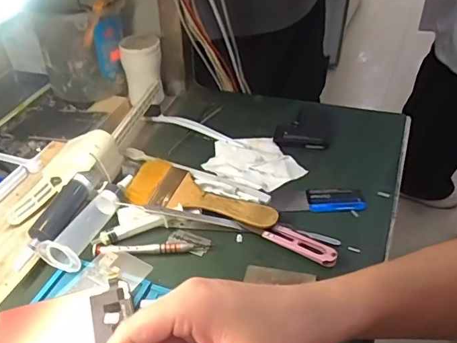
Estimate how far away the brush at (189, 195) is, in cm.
45.4
